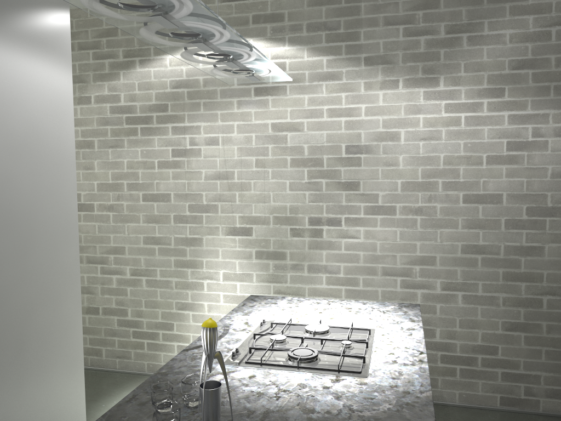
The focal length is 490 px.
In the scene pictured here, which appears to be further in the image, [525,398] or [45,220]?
[525,398]

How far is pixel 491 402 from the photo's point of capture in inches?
133

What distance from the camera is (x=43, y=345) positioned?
2533mm

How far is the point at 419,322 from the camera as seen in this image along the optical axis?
7.11 ft

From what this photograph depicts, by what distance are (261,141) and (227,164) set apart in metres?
0.32

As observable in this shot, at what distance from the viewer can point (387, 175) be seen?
3.43 m

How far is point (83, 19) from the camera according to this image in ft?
12.8

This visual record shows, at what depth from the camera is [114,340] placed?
13.4 feet

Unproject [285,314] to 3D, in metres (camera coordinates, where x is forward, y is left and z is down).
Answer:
(2.30, -0.02, 0.49)

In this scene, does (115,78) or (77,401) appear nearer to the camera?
(77,401)

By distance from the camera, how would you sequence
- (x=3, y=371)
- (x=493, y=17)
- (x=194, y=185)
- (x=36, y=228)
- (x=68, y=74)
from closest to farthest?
(x=3, y=371)
(x=36, y=228)
(x=68, y=74)
(x=493, y=17)
(x=194, y=185)

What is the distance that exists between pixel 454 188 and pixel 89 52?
302 cm

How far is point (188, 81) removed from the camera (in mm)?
3740

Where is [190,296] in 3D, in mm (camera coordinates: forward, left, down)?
(3872, 718, 688)

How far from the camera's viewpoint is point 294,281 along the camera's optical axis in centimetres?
365

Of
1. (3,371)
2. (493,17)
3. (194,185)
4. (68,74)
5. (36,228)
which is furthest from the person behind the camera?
(194,185)

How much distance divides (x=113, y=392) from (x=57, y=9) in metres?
2.69

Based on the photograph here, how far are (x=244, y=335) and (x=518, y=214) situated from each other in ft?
7.20

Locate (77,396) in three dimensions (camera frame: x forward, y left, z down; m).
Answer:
(2.80, 1.17, 1.07)

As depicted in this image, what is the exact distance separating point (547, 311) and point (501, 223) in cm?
65

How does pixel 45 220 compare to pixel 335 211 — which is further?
pixel 335 211

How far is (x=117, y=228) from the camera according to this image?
3986 mm

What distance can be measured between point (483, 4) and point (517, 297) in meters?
1.97
